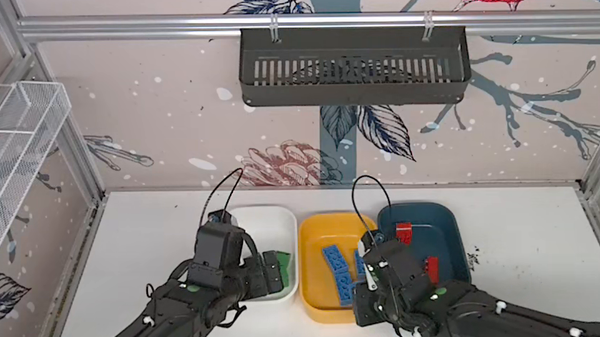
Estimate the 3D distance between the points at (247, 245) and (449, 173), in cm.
69.2
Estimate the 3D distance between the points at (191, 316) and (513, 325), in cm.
36.7
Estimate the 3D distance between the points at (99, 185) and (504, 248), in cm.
95.1
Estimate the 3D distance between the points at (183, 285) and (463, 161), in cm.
80.6
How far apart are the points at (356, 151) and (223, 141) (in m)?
0.307
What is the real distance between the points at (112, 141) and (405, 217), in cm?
68.0
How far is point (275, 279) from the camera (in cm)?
82.5
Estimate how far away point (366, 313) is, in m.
0.826
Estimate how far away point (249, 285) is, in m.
0.809
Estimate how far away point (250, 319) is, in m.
1.001
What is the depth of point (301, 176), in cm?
125.7
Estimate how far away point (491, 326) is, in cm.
59.4
